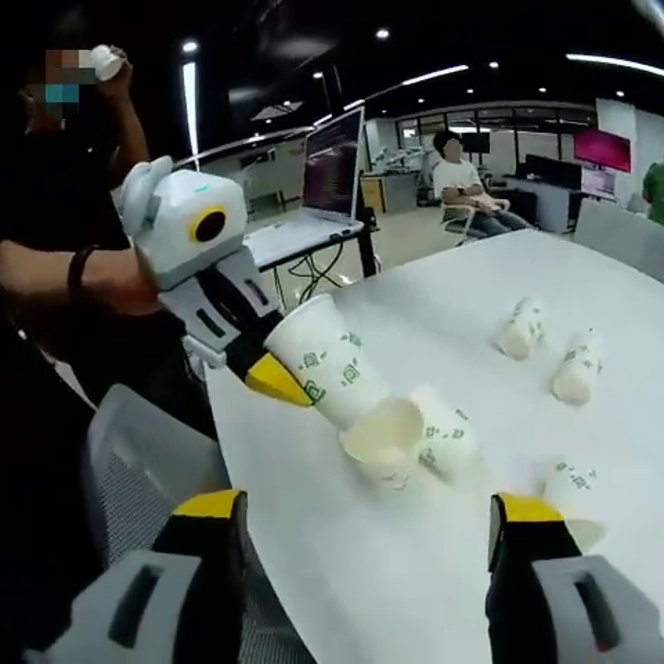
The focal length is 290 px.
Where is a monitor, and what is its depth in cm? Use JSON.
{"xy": [332, 145], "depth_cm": 52.6}
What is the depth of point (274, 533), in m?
0.252
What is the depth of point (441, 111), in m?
4.158
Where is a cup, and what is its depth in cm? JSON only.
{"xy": [317, 346], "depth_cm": 18.2}
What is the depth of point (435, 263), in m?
0.731
